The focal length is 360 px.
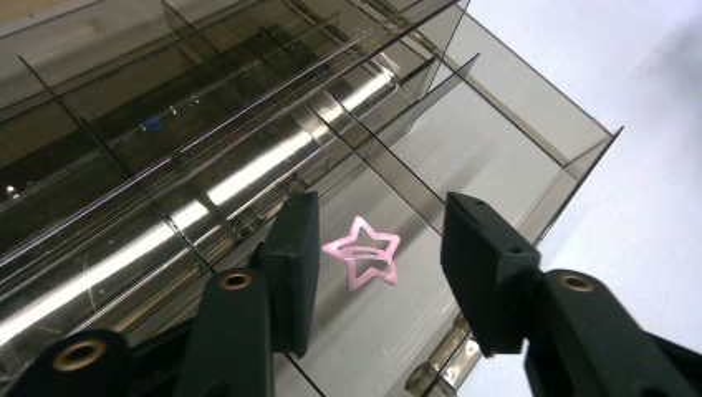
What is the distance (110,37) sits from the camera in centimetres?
18.6

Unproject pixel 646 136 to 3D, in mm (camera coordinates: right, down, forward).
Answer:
(235, -50, 284)

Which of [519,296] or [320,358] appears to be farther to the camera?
[320,358]

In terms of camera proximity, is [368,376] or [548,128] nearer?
[548,128]

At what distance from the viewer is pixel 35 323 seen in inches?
6.52

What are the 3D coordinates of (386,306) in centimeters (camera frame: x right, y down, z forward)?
(1.9, 5.9, 19.7)

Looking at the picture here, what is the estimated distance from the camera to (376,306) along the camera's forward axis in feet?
0.64

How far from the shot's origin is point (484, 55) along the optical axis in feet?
0.53

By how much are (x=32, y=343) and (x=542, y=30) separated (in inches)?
16.41

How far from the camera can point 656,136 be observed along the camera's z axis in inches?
11.24

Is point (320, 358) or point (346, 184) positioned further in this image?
point (346, 184)

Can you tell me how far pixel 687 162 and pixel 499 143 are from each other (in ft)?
0.52

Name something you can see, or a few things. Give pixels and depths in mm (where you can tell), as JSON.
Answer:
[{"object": "pink star-shaped clip", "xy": [361, 262]}, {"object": "box", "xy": [530, 108], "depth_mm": 160}]

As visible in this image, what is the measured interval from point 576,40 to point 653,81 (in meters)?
0.07

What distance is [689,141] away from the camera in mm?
288

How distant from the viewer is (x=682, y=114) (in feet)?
0.99

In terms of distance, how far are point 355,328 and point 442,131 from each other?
0.15 meters

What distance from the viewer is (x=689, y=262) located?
0.780 ft
